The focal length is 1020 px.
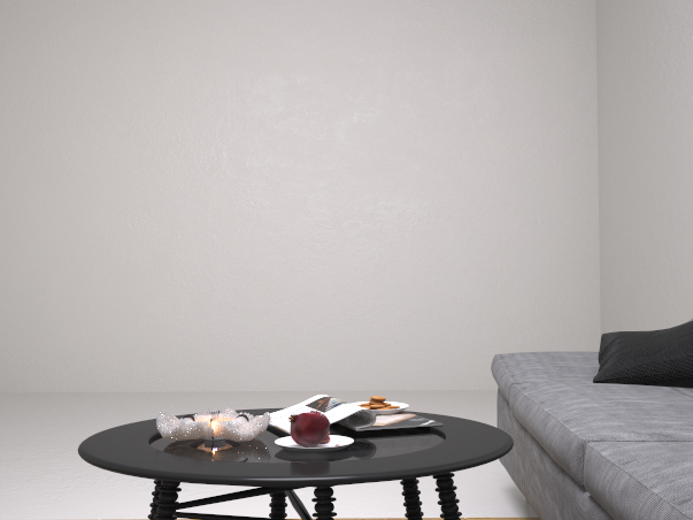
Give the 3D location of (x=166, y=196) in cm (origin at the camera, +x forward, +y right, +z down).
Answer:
(707, -125, -44)

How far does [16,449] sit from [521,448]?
266 cm

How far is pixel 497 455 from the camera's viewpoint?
6.68 feet

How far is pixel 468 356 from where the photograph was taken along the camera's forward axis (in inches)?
277

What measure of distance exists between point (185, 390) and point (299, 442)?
506 centimetres

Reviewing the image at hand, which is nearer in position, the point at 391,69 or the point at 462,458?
the point at 462,458

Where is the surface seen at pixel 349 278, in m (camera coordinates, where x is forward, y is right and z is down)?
(7.04, 0.02, 0.13)

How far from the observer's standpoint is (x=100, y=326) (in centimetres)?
707

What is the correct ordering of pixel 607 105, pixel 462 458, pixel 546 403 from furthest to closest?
pixel 607 105 > pixel 546 403 > pixel 462 458

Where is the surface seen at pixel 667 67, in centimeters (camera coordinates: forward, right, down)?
(541, 172, -103)

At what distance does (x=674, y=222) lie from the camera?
17.5 feet

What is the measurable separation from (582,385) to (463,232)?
4.03 metres

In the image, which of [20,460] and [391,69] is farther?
[391,69]

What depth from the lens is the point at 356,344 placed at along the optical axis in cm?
704

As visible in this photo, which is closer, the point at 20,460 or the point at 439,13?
the point at 20,460

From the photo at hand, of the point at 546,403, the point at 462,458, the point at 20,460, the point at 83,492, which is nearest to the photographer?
the point at 462,458

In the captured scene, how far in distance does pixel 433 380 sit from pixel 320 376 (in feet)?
2.57

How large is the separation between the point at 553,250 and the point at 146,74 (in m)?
3.08

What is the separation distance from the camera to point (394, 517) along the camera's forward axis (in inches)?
134

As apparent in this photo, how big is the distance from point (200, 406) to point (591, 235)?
114 inches

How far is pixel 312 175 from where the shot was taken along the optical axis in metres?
7.06

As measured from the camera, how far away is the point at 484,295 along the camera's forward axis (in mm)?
7030

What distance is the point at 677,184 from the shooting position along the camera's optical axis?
17.3 feet
